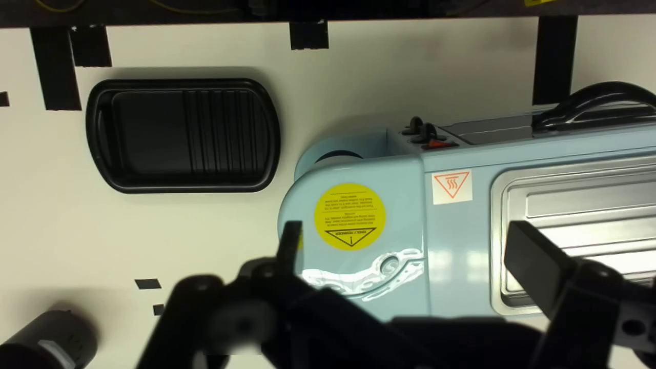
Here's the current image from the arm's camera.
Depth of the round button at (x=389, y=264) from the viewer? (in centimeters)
35.4 centimeters.

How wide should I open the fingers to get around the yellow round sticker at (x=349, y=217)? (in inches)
2.6 inches.

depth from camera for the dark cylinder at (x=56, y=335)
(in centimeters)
56.6 centimeters.

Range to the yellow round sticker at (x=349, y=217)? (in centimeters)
34.3 centimeters.

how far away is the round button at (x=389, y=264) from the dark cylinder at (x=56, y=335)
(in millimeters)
534 millimeters.

